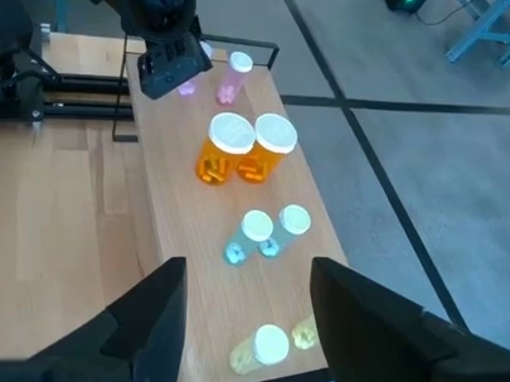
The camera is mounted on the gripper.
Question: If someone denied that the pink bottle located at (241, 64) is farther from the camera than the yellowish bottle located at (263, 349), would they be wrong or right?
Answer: wrong

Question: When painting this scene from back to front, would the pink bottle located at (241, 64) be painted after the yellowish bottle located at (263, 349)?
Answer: no

